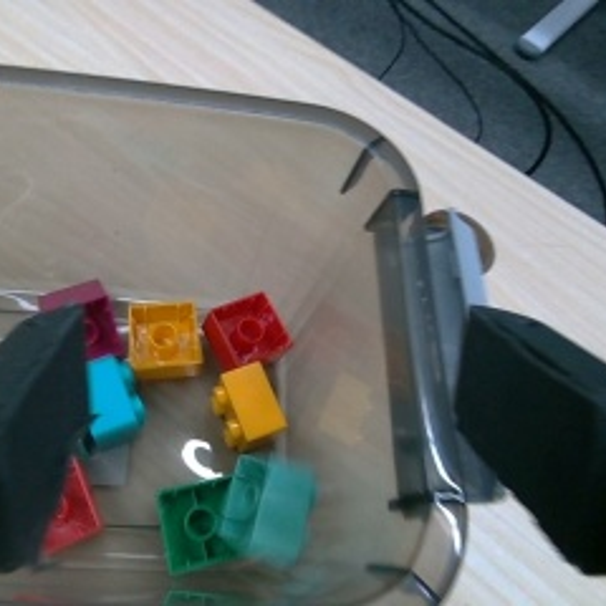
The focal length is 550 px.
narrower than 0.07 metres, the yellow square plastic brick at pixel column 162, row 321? yes
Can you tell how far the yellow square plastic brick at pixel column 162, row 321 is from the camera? about 0.261 metres
